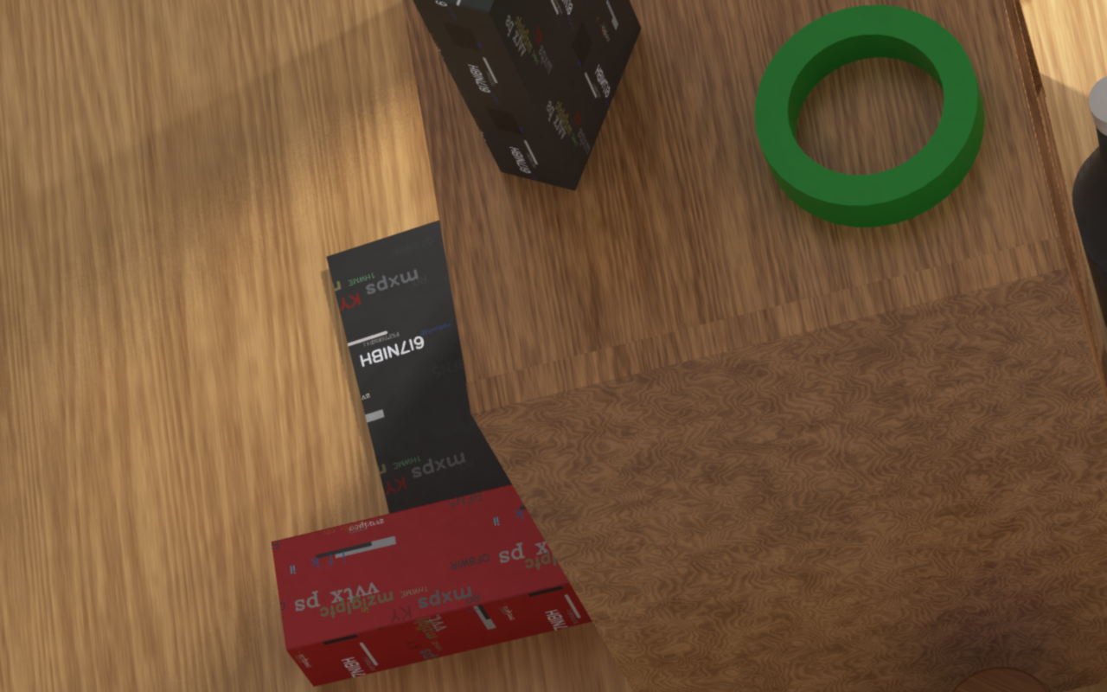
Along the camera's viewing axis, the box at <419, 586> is 2.77 metres out.
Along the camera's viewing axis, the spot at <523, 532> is 2.77 metres out.
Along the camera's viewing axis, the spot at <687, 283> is 2.29 metres out.
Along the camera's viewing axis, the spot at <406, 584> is 2.77 metres out.
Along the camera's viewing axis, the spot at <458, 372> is 2.88 metres out.
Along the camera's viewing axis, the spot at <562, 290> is 2.30 metres out.
